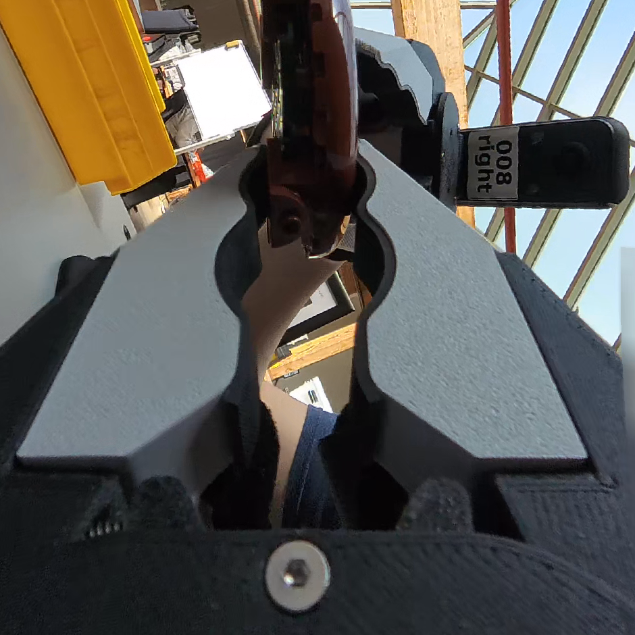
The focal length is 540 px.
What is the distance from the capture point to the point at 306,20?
0.102 m

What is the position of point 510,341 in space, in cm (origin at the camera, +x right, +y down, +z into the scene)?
(2.8, 0.2, 8.1)

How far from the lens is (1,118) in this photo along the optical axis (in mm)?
377

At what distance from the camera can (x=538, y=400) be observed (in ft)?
0.244

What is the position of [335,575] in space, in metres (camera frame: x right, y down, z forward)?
(0.002, 0.022, 0.057)

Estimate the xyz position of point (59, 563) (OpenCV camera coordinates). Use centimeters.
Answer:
(-2.4, 2.2, 5.8)

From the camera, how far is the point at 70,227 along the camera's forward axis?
476 millimetres

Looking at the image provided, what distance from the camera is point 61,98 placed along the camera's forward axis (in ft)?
1.575

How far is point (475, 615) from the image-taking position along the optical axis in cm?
5.5

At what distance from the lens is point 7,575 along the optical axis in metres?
0.060

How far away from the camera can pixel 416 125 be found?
0.759 feet

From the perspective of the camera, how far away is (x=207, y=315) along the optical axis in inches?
3.33
